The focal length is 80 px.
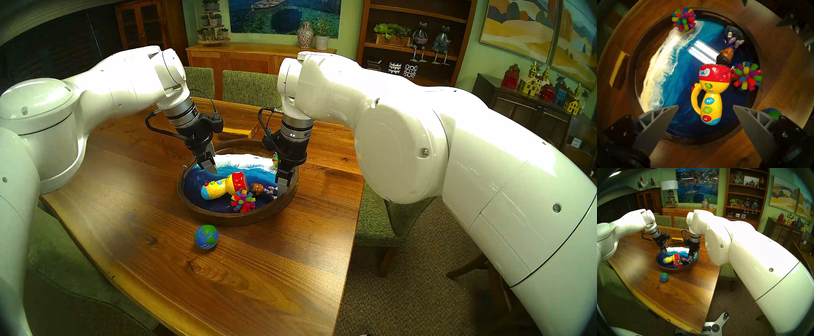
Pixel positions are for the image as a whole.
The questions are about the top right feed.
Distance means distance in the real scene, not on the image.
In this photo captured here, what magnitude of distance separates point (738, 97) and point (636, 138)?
236 millimetres

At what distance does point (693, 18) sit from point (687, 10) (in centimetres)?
3.3

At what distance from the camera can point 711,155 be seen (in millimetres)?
243

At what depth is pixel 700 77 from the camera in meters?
0.18

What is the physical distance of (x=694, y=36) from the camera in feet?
0.83

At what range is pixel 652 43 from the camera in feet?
0.88

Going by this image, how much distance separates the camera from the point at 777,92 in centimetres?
23.3

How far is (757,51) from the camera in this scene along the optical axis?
0.20 metres

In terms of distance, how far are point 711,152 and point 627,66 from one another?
40.7 cm

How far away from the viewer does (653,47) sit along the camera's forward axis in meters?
0.27

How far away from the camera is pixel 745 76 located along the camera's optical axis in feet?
0.59

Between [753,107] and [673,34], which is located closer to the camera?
[753,107]

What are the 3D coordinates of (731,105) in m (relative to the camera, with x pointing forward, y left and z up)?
(0.234, -0.077, -0.061)

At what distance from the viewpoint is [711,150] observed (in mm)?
245

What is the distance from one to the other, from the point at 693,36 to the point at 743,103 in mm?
260

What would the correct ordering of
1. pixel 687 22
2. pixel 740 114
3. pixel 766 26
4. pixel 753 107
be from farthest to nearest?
pixel 766 26, pixel 687 22, pixel 753 107, pixel 740 114

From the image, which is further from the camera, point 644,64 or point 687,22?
point 644,64

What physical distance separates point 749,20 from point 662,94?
0.40 m

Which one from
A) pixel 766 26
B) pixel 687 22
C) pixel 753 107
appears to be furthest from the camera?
pixel 766 26

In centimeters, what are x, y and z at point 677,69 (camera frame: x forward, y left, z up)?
(25.4, 8.8, 4.6)

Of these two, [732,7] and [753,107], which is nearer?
[753,107]

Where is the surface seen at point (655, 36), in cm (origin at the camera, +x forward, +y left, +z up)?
(26.7, 18.3, 17.4)

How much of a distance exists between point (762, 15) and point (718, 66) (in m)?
0.32
